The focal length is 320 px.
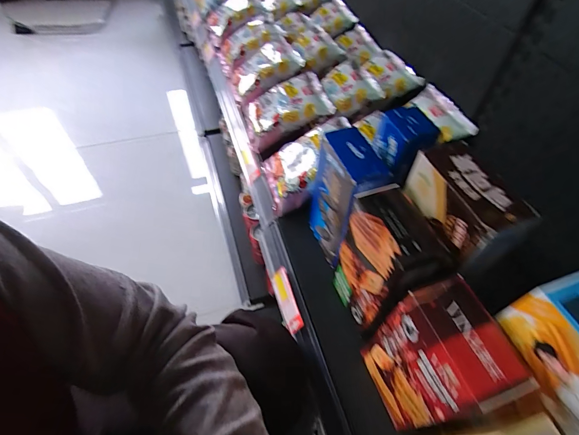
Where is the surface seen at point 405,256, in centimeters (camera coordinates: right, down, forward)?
(10.3, 3.4, 28.7)

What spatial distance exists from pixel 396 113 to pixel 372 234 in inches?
6.11

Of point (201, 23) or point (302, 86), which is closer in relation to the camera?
point (302, 86)

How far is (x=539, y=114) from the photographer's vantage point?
1.400 ft

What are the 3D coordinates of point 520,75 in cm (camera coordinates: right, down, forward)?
(32.5, -19.9, 45.5)

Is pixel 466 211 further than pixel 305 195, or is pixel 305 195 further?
pixel 305 195

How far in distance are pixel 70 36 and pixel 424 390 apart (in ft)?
6.499

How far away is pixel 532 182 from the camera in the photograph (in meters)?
0.432

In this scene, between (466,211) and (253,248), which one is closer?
(466,211)

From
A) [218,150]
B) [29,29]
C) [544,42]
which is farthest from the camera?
[29,29]

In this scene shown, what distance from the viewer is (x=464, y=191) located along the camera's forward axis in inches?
11.49

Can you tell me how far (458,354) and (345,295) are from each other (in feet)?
0.650

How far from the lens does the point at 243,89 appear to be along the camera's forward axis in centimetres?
71.8

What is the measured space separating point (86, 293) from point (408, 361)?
0.927 ft

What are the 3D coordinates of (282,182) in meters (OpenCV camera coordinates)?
(-0.012, -0.060, 0.558)

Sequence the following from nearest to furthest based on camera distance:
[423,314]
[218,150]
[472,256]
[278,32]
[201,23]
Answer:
1. [423,314]
2. [472,256]
3. [278,32]
4. [201,23]
5. [218,150]

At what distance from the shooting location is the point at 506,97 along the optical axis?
18.88 inches

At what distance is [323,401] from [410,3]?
3.383ft

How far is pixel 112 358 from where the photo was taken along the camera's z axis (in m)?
0.269

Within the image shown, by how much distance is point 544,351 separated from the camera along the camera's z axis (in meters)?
0.236

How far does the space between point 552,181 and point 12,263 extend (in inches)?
22.59

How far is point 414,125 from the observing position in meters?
0.375

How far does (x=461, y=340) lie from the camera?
9.66 inches
